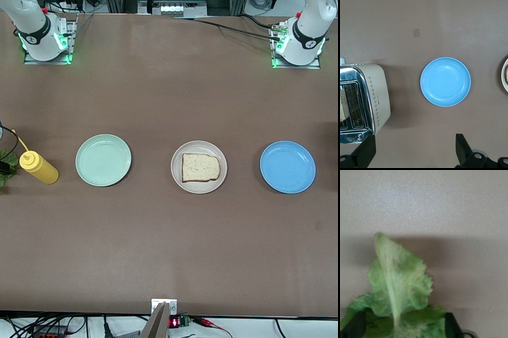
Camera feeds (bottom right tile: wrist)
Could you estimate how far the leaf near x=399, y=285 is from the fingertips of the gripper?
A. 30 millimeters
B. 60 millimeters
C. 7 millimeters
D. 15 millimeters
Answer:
B
